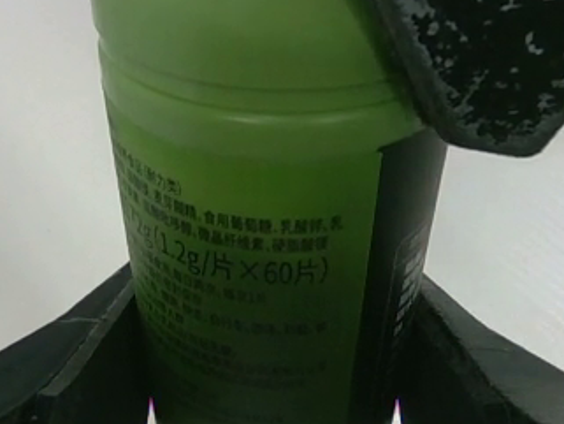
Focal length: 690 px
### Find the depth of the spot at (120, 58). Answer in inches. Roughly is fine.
The camera is 3 in from the spot at (120, 58).

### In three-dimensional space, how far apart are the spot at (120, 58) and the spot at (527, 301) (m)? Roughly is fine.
Looks like 0.23 m.

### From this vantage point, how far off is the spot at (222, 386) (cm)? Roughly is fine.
It's 10 cm away.

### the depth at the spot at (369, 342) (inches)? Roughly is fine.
Close to 4 in.

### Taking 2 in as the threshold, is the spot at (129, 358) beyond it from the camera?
Yes

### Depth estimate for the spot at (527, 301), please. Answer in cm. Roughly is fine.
Its depth is about 27 cm.

